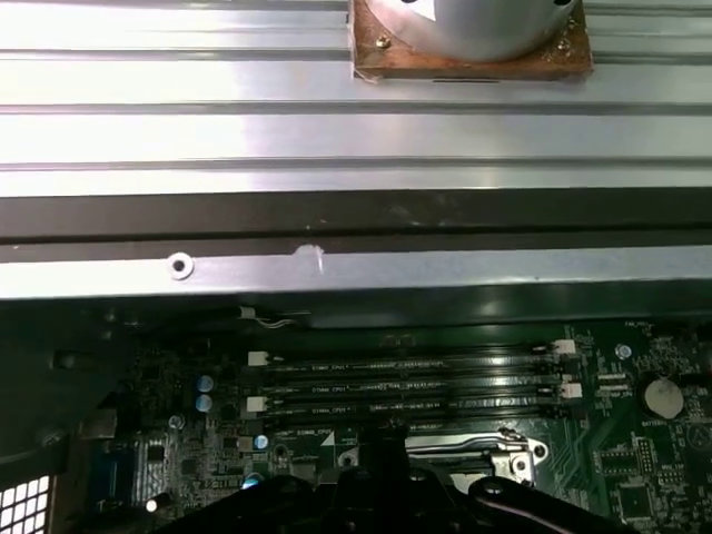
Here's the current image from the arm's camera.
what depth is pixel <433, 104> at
28.3 centimeters
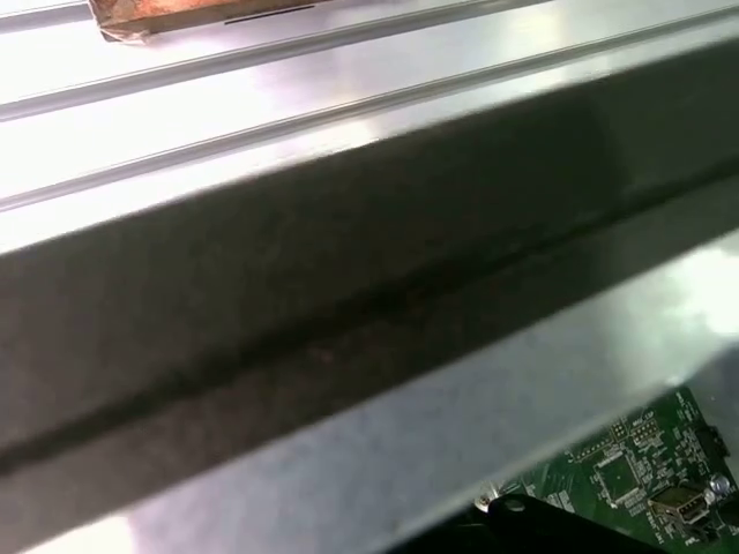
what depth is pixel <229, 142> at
19.7 centimeters
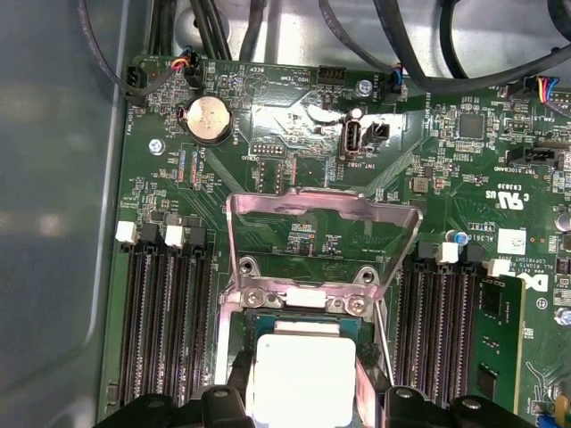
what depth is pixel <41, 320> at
12.1 centimeters
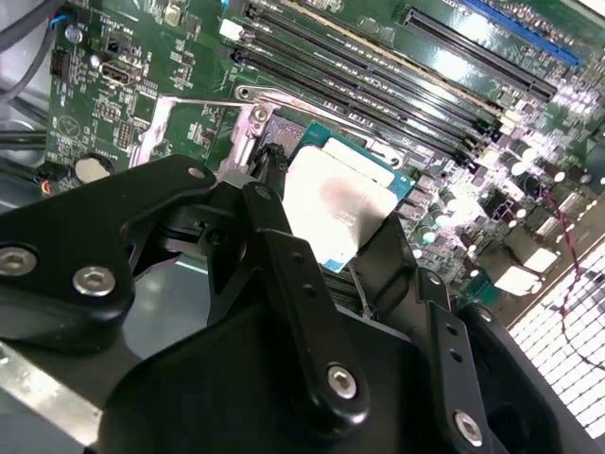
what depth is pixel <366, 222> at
15.2 centimeters
